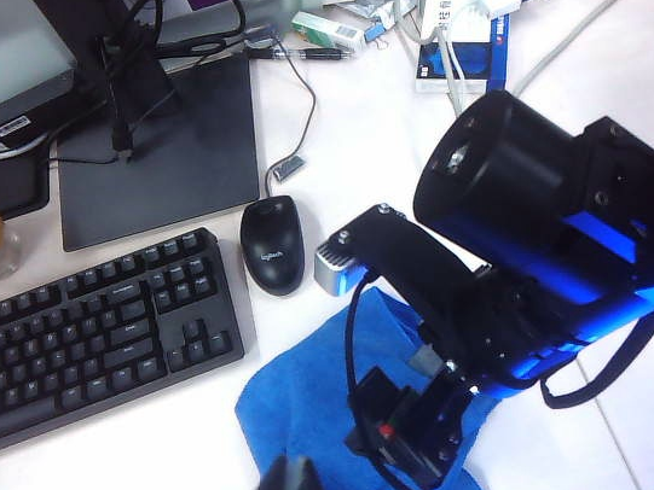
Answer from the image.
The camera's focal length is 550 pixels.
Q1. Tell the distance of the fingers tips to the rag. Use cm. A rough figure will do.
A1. Approx. 38 centimetres

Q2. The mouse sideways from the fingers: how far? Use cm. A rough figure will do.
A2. Left 7 centimetres

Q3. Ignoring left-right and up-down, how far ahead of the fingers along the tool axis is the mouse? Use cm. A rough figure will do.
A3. Approx. 40 centimetres

